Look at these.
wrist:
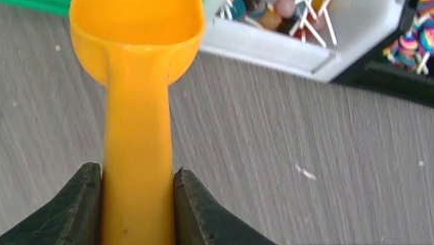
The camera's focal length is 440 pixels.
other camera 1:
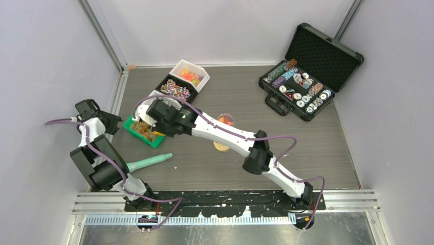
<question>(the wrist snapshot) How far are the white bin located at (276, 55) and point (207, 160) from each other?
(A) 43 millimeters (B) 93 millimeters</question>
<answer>(B)</answer>
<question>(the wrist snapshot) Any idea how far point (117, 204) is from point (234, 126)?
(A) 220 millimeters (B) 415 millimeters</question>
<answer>(A)</answer>
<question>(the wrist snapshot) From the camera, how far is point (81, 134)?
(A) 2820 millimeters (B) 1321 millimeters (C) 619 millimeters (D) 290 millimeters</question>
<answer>(D)</answer>
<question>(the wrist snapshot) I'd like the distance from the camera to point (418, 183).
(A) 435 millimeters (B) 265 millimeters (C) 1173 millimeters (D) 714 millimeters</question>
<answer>(A)</answer>
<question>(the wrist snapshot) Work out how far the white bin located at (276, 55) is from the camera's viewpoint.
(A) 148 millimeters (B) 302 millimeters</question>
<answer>(B)</answer>
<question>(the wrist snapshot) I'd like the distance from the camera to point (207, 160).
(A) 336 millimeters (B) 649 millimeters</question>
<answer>(A)</answer>
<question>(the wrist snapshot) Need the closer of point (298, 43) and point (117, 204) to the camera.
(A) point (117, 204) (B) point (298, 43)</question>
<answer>(A)</answer>
